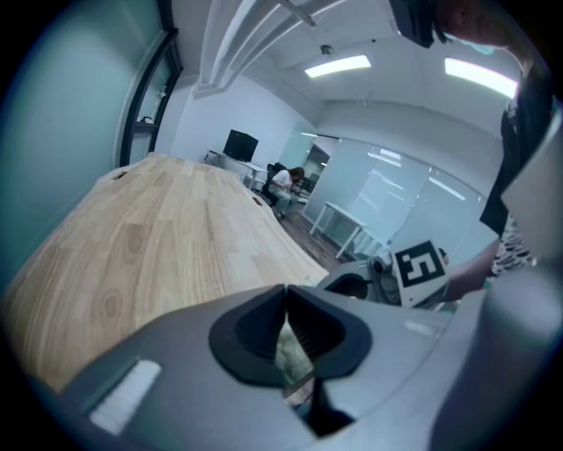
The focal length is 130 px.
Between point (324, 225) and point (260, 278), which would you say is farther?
point (324, 225)

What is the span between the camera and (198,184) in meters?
0.593

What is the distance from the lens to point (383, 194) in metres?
2.403

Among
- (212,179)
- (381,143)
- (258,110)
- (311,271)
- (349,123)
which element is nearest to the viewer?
(311,271)

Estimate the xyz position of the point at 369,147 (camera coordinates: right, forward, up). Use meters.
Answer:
(2.125, 2.644, 1.779)

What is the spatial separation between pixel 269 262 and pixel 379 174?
128.01 inches

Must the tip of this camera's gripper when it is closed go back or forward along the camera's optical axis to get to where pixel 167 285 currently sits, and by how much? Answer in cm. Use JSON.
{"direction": "forward", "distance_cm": 5.6}

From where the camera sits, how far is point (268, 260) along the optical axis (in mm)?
352

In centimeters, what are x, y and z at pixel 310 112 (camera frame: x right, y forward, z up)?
(88.4, 340.2, 337.0)

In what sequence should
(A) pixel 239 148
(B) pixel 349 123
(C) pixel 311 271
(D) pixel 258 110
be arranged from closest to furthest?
1. (C) pixel 311 271
2. (A) pixel 239 148
3. (D) pixel 258 110
4. (B) pixel 349 123

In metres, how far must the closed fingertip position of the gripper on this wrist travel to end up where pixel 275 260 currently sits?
0.263

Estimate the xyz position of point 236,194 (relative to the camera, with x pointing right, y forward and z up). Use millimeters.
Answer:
(-257, 705, 146)

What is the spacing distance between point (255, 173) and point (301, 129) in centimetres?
241.0

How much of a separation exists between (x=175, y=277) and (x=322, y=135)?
4725 millimetres

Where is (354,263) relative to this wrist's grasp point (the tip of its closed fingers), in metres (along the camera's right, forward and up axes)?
(0.113, 0.090, -0.019)

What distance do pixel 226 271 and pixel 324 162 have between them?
4565 mm

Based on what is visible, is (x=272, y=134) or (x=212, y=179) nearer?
(x=212, y=179)

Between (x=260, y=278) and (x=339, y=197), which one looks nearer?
(x=260, y=278)

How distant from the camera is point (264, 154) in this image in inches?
133.06

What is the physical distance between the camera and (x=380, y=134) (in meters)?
2.395

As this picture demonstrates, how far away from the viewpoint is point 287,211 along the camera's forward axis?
285.2 cm

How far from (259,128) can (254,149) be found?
3.283ft

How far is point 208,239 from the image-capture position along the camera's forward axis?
1.036 feet

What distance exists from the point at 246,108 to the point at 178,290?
11.990 feet

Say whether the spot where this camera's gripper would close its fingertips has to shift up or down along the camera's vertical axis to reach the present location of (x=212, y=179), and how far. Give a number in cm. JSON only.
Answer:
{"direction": "up", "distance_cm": 31.5}

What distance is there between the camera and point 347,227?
2.896m

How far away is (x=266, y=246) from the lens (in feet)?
1.329
